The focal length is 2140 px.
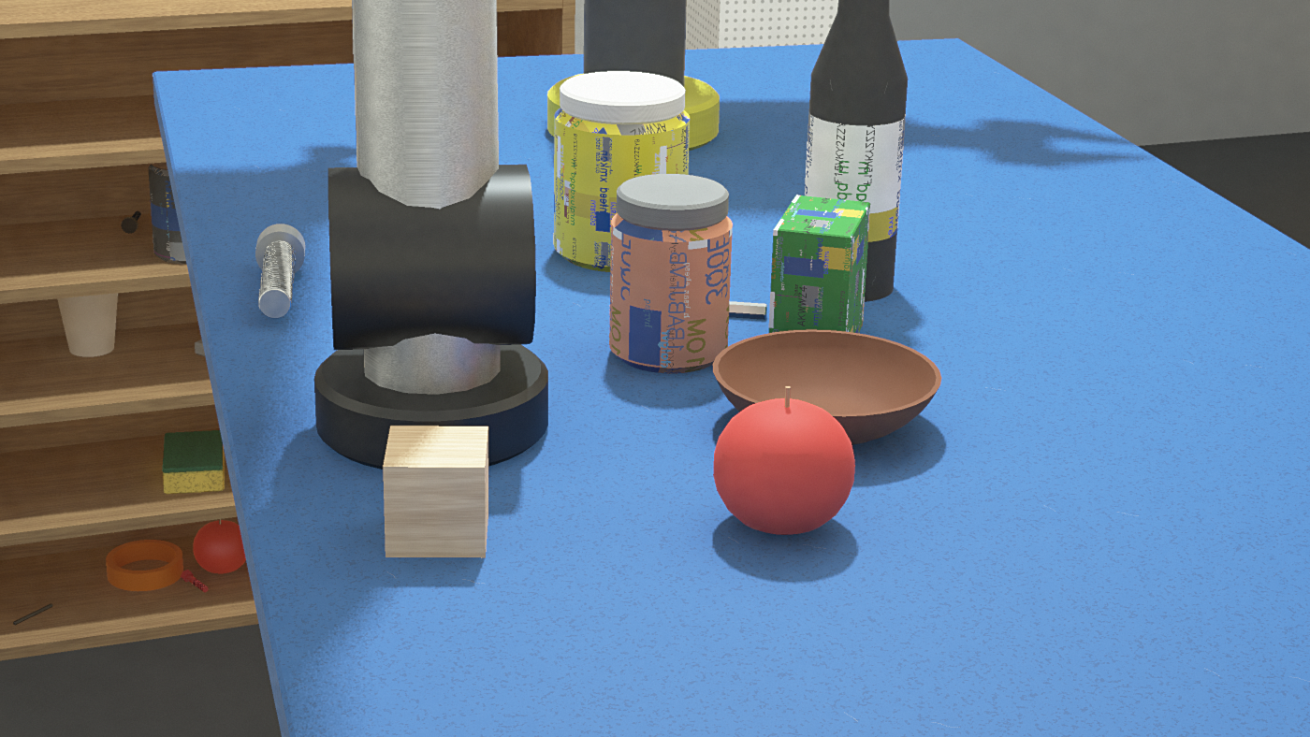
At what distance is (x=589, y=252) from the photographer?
54.55 inches

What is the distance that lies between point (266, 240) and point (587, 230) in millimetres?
204

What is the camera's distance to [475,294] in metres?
1.080

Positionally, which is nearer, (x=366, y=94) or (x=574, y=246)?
(x=366, y=94)

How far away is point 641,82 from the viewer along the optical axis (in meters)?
1.394

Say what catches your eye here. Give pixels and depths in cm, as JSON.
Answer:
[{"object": "bolt", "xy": [278, 267], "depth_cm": 131.3}, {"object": "bowl", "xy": [832, 377], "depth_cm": 120.6}]

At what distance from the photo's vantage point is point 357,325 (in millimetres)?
1081

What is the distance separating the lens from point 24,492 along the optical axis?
2.524m

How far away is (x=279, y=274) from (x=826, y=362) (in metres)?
0.342

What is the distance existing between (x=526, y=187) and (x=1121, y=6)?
357.6cm

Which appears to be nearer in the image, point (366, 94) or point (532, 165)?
point (366, 94)

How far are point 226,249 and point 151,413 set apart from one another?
1308 millimetres

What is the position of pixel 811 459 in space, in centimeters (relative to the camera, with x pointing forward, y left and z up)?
(101.1, -7.4, -4.3)

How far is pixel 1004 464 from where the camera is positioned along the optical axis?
3.702ft

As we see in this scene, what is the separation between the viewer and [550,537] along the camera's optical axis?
1037mm

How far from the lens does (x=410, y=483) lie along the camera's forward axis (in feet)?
3.279

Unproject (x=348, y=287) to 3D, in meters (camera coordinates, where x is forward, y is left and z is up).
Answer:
(1.069, 0.153, 0.040)
